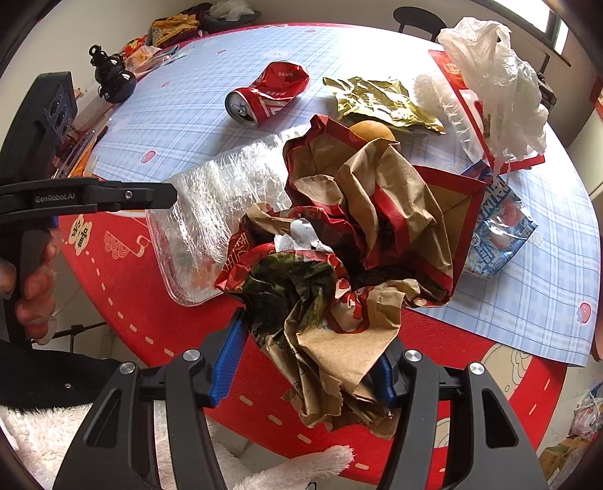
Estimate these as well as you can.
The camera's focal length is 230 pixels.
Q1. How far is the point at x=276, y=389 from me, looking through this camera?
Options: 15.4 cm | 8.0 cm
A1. 15.4 cm

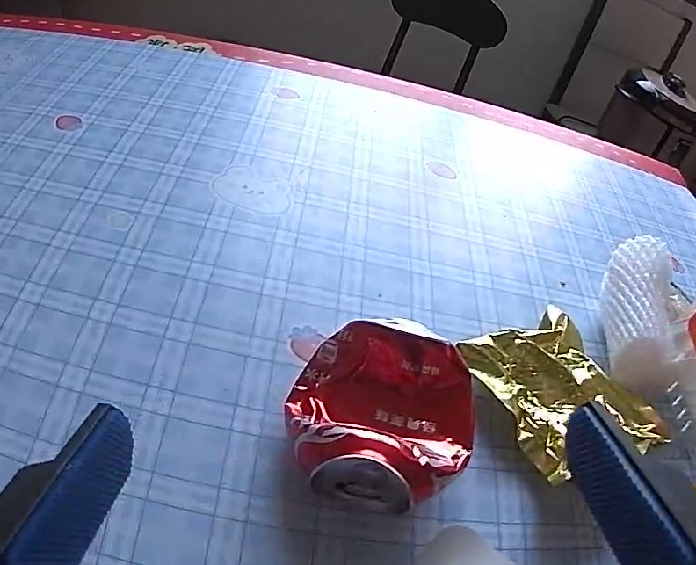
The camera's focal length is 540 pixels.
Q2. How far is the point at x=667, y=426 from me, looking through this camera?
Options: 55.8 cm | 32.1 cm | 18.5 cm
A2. 32.1 cm

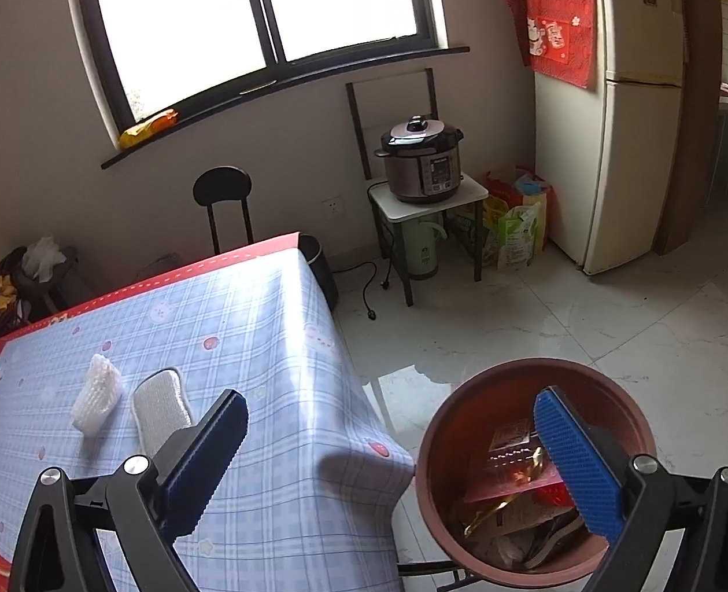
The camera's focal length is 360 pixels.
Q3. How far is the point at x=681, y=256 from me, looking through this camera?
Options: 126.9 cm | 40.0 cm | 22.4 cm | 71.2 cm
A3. 126.9 cm

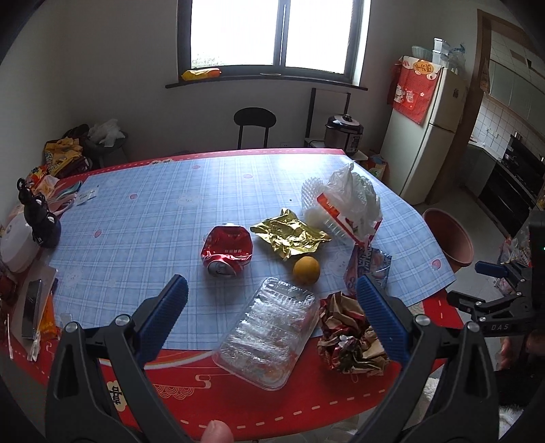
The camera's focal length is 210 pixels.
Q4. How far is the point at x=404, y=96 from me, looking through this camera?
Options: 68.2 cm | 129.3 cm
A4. 129.3 cm

